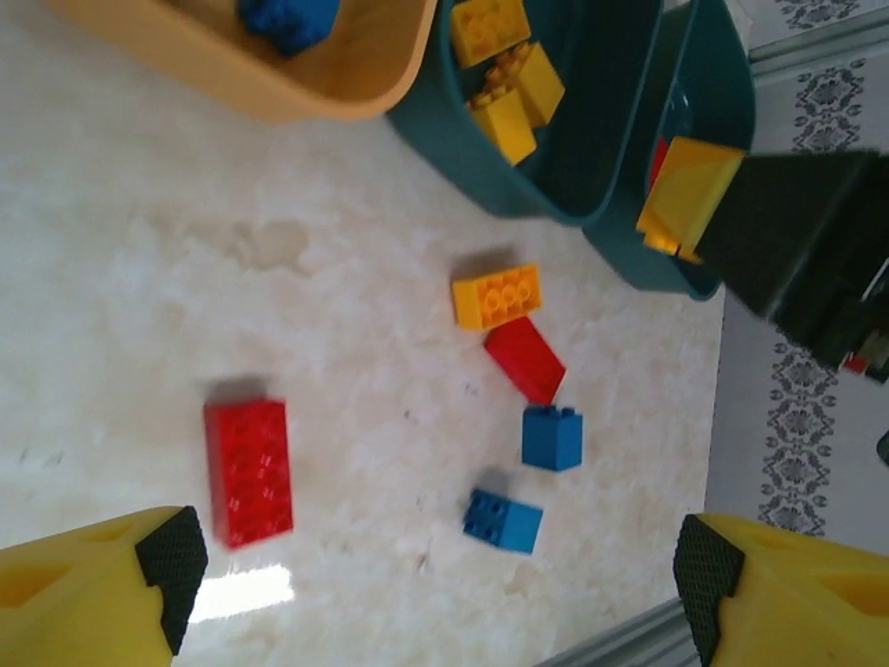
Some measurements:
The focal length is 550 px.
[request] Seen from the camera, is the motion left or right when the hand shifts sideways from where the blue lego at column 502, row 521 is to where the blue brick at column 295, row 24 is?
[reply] left
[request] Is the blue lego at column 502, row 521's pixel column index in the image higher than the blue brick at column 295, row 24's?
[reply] yes
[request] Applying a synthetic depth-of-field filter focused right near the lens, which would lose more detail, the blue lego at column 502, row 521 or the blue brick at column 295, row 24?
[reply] the blue lego
